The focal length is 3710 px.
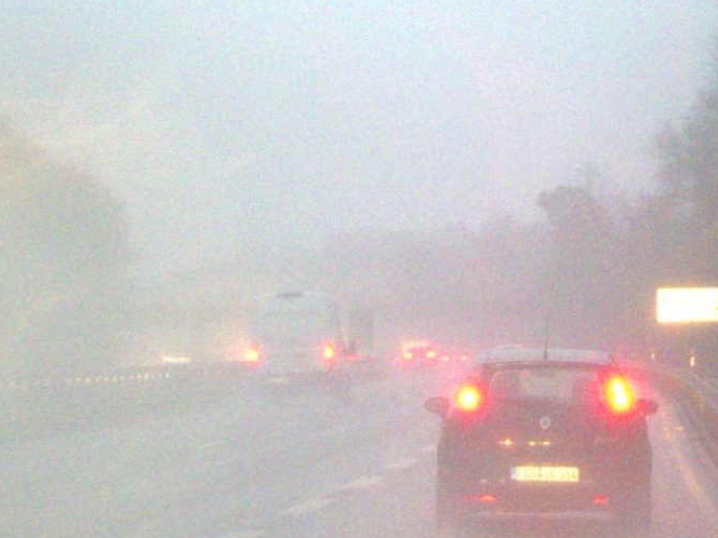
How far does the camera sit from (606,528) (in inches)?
1070

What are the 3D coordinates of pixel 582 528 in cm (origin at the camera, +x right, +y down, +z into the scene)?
(164, 190, 2721)

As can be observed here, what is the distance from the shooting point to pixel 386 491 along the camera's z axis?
2726 cm

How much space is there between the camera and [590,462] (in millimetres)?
27183

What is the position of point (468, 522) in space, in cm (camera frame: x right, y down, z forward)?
(81, 185, 2722)

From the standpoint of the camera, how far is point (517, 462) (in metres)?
27.2

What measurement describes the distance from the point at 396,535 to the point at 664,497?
2.00 metres

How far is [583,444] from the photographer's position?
2723 centimetres

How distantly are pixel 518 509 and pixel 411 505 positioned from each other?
790mm

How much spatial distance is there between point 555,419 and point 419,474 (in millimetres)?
1079

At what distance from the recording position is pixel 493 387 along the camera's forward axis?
27.3 metres

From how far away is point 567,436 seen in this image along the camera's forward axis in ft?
89.3

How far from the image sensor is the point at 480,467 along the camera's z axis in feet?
88.9

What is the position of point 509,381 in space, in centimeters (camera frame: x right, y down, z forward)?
(111, 83, 2736)

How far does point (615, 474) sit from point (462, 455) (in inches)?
45.4

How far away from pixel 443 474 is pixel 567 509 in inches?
37.1

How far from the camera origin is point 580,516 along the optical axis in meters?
27.2

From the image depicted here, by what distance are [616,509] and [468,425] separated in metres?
1.25
